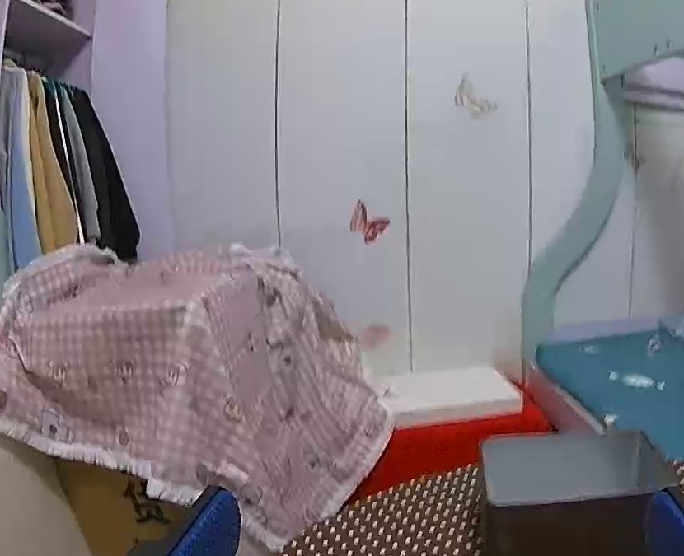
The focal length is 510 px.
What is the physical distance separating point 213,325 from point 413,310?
0.874 metres

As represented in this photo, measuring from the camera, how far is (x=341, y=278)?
159.0 cm

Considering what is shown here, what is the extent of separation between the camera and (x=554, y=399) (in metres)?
1.357

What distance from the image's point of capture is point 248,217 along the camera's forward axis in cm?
155.5

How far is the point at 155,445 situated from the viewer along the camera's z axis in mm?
781

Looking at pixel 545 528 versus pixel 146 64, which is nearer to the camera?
pixel 545 528

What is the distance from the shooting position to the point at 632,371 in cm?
128.8

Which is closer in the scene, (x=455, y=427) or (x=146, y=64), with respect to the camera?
(x=455, y=427)

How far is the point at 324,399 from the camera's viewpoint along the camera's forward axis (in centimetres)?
127.0

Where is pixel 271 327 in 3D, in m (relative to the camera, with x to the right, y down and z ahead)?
(-0.167, 0.112, 1.180)

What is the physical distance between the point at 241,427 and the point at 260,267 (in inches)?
19.18

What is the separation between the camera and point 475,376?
1.523 metres

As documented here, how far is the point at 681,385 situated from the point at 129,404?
1370 mm

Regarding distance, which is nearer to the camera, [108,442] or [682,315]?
[108,442]

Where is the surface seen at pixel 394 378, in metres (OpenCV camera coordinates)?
(0.165, 0.319, 1.585)

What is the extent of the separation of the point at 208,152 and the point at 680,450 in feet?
4.970

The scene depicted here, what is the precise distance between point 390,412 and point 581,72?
1259 mm

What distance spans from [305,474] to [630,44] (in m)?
1.504

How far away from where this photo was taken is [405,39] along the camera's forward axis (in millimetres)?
1469

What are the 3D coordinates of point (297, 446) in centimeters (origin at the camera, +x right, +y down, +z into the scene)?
(-11.6, 40.5, 118.4)

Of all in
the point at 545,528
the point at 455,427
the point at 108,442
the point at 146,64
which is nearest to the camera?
the point at 545,528

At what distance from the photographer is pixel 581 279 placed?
1.564 metres

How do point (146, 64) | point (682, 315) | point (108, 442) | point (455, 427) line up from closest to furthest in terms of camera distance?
point (108, 442) → point (455, 427) → point (146, 64) → point (682, 315)
